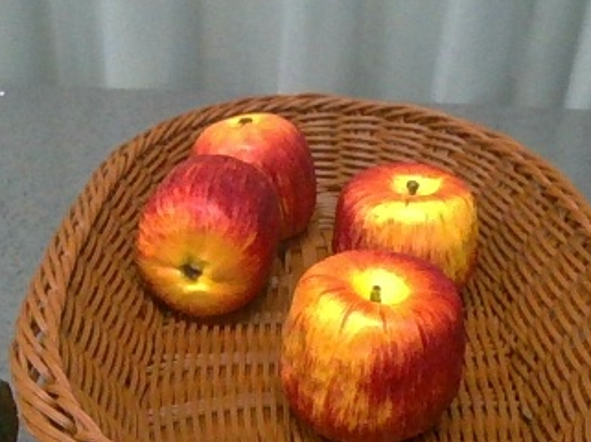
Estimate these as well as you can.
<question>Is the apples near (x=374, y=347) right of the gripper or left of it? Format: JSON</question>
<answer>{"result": "right"}</answer>
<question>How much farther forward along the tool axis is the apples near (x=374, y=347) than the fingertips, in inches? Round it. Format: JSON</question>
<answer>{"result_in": 5}</answer>
